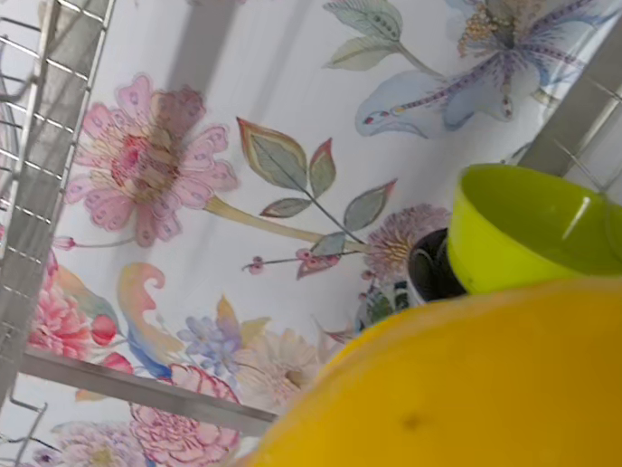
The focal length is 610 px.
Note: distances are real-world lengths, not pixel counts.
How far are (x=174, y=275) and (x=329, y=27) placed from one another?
255mm

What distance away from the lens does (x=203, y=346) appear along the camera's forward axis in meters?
0.62

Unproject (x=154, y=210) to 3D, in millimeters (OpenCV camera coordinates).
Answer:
(-146, -20, 537)

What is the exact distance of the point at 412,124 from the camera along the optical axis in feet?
1.73

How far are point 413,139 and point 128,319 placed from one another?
0.32 metres

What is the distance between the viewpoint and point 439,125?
0.53m

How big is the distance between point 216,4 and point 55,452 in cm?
52.2

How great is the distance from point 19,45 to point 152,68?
0.347 feet

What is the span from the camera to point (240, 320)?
24.08 inches

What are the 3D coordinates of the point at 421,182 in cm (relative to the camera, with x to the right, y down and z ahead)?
(8.8, -4.1, 55.4)

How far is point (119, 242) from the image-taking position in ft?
1.80

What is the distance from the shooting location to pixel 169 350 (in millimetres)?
623

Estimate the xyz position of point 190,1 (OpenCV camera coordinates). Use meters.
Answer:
(-0.094, -0.163, 0.448)

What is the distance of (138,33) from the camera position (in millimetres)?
454

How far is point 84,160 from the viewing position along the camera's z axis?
502mm

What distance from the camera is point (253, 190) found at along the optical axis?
1.767ft
